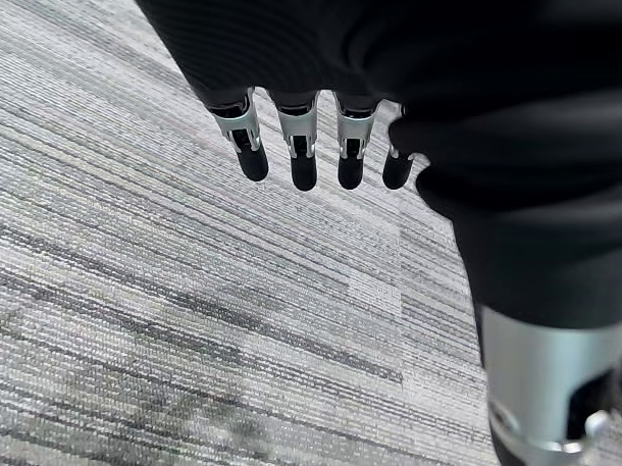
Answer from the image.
Prompt: Estimate how far the point at x=470, y=132 lies from the point at x=510, y=289 in the physical scene.
1) 3.1 cm
2) 1.6 cm
3) 0.8 cm
4) 6.4 cm
Response: 1

Prompt: Of the point at x=400, y=192 and the point at x=470, y=132, which has the smaller depth?
1) the point at x=470, y=132
2) the point at x=400, y=192
Response: 1

Prompt: How far does the point at x=247, y=446 sit from the point at x=280, y=148?
1) 40.9 cm
2) 79.2 cm
Response: 1

Prompt: What's the camera's distance to the point at x=510, y=289?
1) 2.0 cm
2) 3.5 cm
3) 6.1 cm
Response: 3

